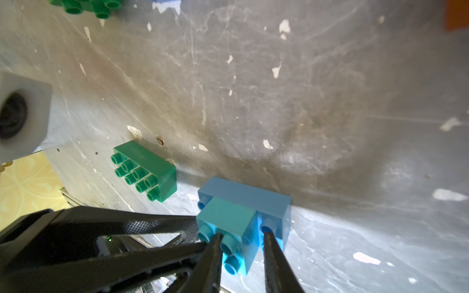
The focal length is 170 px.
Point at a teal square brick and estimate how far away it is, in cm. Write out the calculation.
Location: (223, 217)
Edge pixels: (198, 227), (258, 246)
Size in pixels = sqrt((258 - 198)**2 + (246 - 227)**2) = 63 px
Physical size ~ 3.7 cm
Distance from the camera = focal length * physical size / size in pixels = 170 * 3.7 / 63 = 10.0 cm
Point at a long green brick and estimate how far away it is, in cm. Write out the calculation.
Location: (144, 169)
Edge pixels: (114, 153), (176, 190)
Size in pixels = sqrt((176 - 114)**2 + (190 - 153)**2) = 72 px
Physical size ~ 6.4 cm
Distance from the camera = focal length * physical size / size in pixels = 170 * 6.4 / 72 = 15.1 cm
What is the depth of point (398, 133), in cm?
6.2
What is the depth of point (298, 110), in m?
0.075
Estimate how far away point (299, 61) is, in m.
0.067
